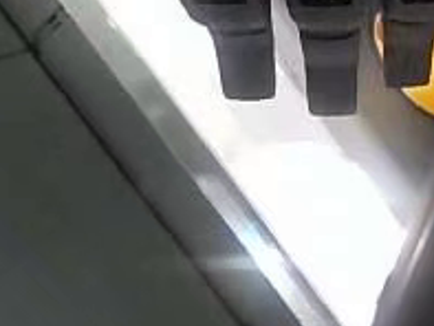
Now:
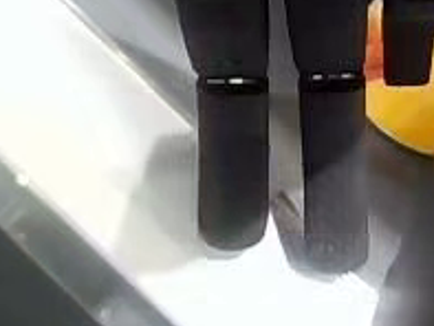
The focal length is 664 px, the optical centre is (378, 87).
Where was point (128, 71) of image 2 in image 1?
hidden
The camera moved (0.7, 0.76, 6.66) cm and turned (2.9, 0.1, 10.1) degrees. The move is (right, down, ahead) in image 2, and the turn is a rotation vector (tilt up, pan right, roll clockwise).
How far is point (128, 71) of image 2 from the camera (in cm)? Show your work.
In image 1: hidden, so can't triangulate
Depth by eye: about 15.0 cm
